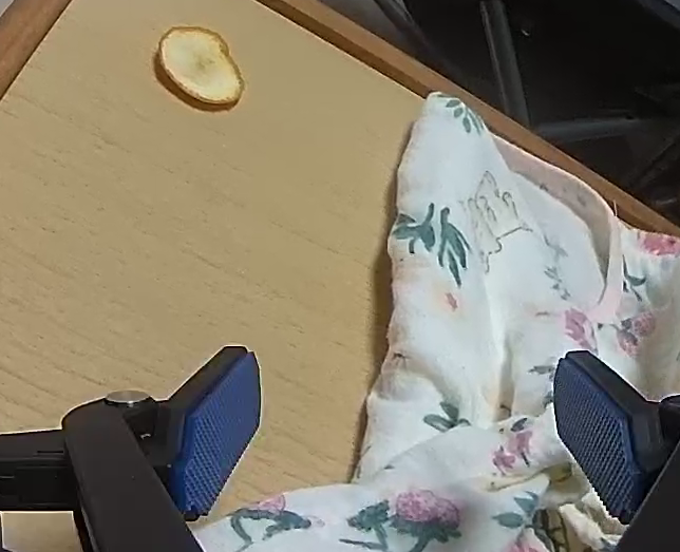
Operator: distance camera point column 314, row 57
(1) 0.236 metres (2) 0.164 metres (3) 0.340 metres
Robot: 3
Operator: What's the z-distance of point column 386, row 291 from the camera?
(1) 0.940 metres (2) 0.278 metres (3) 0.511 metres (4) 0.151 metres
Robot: 2
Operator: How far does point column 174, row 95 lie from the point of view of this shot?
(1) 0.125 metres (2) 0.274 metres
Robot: 2
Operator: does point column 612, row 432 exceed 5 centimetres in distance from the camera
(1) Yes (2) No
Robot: 1
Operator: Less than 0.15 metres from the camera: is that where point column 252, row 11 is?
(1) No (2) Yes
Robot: 1
